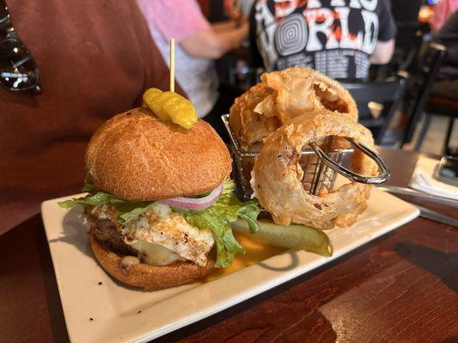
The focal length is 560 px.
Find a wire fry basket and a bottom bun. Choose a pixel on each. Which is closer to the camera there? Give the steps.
Wire fry basket: pixel (310, 164), depth ~ 50.1 cm
Bottom bun: pixel (149, 271), depth ~ 42.6 cm
Depths: 42.6 < 50.1
Answer: bottom bun
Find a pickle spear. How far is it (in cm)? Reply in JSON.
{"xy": [289, 237], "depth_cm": 45.9}
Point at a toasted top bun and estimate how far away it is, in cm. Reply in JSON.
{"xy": [155, 158], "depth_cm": 41.6}
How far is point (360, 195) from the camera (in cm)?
44.3
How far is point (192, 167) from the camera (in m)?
0.419
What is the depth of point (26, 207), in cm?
57.0
